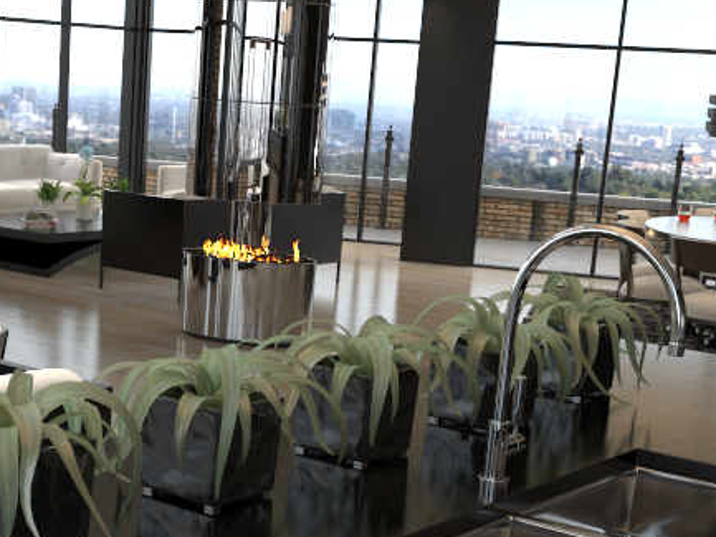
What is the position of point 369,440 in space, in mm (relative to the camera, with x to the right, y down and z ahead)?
(19, 274, 2332)

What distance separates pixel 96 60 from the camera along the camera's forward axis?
1520cm

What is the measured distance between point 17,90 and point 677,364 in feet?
38.6

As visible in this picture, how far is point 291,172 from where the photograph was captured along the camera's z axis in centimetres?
896

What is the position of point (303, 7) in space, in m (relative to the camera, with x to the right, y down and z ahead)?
(-0.34, -1.53, 8.84)

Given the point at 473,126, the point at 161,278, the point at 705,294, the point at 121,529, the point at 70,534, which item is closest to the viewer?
the point at 70,534

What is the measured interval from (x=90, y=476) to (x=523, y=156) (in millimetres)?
12212

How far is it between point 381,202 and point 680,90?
3274 millimetres

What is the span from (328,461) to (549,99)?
1163 centimetres

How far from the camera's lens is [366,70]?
49.9ft

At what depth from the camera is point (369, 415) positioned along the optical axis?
2318mm

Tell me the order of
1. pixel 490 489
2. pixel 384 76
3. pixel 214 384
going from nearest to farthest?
pixel 214 384, pixel 490 489, pixel 384 76

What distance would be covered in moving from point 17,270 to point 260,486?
9770 mm

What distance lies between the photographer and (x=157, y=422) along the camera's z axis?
2.06 m

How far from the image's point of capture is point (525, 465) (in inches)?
95.7

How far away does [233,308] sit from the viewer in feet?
29.7

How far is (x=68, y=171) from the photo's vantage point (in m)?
14.0

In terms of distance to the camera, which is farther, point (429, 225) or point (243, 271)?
point (429, 225)

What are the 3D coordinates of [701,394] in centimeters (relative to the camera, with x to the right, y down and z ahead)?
(71, 27, 315)

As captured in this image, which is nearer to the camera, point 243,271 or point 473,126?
point 243,271

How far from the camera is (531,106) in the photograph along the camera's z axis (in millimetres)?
13737

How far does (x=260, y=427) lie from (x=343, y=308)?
29.0 ft

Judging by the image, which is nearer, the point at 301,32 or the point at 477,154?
the point at 301,32
